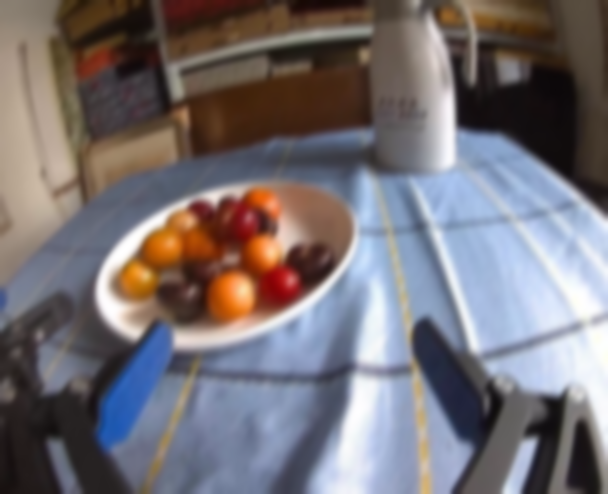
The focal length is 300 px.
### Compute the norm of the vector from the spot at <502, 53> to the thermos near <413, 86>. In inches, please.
The spot at <502, 53> and the thermos near <413, 86> sit about 42.5 in from each other.

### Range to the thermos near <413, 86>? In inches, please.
The camera is separated from the thermos near <413, 86> by 14.1 in.

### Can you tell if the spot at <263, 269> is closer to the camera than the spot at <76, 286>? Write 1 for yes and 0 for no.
1

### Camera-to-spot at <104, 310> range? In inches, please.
The spot at <104, 310> has a depth from the camera of 8.0 in.

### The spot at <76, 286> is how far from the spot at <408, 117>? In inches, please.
The spot at <76, 286> lies at a distance from the spot at <408, 117> of about 20.1 in.

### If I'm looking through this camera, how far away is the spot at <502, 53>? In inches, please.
The depth at the spot at <502, 53> is 34.6 in.

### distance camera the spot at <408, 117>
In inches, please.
The estimated depth of the spot at <408, 117> from the camera is 15.1 in.

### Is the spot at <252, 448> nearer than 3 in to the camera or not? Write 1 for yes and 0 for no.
0

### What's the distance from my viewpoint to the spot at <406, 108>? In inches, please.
The spot at <406, 108> appears at a camera distance of 14.8 in.

